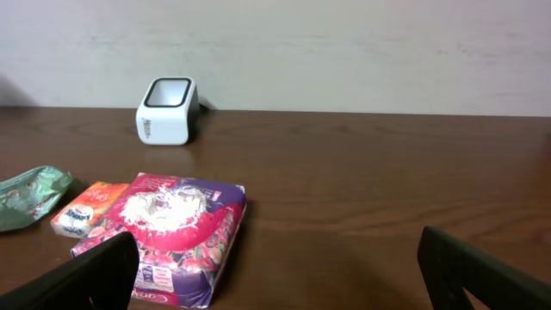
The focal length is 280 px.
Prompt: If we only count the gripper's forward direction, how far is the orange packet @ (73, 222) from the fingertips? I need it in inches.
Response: 6 inches

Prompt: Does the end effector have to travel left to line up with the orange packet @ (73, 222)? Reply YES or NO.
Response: YES

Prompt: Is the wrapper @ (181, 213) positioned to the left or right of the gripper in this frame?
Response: Left

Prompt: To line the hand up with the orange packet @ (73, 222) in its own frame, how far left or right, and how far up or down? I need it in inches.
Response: 8 inches to the left, 5 inches down

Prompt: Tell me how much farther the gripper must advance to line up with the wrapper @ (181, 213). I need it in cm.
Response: 14 centimetres

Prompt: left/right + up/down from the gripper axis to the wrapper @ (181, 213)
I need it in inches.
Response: 3 inches to the left, 3 inches down

